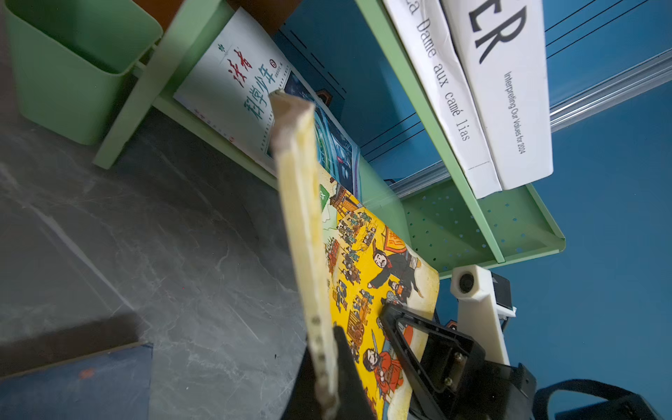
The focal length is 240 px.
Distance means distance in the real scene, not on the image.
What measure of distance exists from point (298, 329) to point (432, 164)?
0.609 meters

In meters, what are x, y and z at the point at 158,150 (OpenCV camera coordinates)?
(-0.206, -0.063, 0.286)

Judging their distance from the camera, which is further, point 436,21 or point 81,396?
point 81,396

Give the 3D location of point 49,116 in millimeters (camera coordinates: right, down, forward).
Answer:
(-232, -70, 196)

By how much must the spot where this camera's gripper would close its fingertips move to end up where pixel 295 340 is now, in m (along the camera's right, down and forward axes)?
(-0.046, 0.133, 0.252)

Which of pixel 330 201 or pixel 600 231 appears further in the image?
pixel 600 231

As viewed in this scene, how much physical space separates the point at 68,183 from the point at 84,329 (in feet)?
0.394

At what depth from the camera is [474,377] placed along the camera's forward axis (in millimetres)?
189

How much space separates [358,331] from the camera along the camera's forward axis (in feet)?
0.615

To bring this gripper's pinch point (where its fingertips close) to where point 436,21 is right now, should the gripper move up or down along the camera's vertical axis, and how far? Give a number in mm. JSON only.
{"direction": "up", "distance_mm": 149}

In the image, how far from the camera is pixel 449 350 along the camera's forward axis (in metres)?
0.198

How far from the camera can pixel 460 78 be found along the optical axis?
0.158 meters

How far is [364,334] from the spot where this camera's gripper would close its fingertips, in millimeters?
110

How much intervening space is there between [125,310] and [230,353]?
0.376 ft

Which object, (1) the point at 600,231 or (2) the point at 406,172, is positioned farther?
(2) the point at 406,172

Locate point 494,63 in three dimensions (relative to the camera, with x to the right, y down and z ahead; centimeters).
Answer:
(10.6, -8.4, 14.9)

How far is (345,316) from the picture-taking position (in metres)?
0.187

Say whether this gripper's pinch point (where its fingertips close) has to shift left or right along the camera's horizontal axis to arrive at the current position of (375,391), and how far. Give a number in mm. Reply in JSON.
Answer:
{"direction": "right", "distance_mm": 38}

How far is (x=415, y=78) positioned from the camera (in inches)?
6.37

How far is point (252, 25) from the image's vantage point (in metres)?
0.287

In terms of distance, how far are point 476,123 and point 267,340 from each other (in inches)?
12.77

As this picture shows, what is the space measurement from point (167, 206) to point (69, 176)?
0.081m

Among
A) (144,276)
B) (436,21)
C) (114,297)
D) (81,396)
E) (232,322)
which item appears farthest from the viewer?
(232,322)

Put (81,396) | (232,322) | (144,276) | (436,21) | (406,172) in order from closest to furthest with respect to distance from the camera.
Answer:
1. (436,21)
2. (81,396)
3. (144,276)
4. (232,322)
5. (406,172)

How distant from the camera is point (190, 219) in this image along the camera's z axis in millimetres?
287

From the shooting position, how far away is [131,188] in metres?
0.249

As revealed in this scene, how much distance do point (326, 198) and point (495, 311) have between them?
0.188 metres
